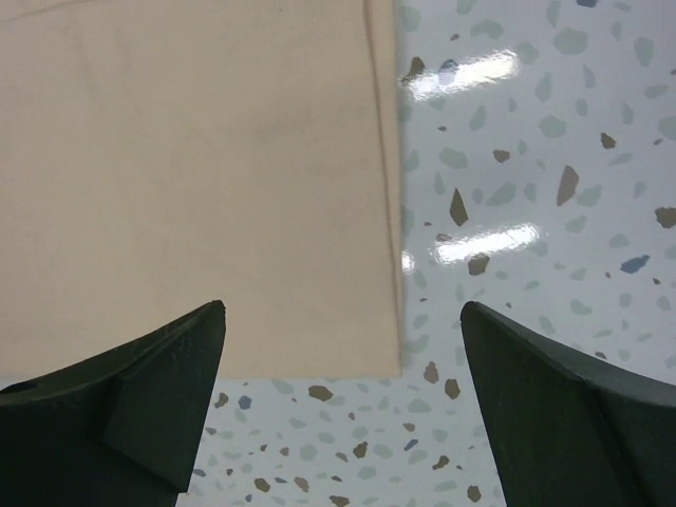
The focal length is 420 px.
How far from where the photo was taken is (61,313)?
0.356 m

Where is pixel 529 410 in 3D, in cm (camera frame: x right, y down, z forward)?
(4.2, 3.4, 9.5)

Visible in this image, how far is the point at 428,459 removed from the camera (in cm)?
37.4

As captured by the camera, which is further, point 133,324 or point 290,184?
point 133,324

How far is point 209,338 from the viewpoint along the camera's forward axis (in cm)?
13.2

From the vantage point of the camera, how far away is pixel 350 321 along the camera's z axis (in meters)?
0.335

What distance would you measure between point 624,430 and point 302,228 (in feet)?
0.870

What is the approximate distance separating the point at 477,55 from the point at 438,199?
0.311 feet

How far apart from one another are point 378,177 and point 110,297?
0.243 m

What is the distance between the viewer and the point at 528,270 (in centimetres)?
30.7

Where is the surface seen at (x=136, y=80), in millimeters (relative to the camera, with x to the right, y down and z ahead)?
(-146, -125, 287)

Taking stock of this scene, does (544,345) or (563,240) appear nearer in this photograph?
(544,345)

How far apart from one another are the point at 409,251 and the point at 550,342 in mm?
212

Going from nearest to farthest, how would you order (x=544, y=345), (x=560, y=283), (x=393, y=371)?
(x=544, y=345) < (x=560, y=283) < (x=393, y=371)

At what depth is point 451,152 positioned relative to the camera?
0.931ft

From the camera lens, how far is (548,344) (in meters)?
0.100

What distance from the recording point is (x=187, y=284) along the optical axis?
1.103ft
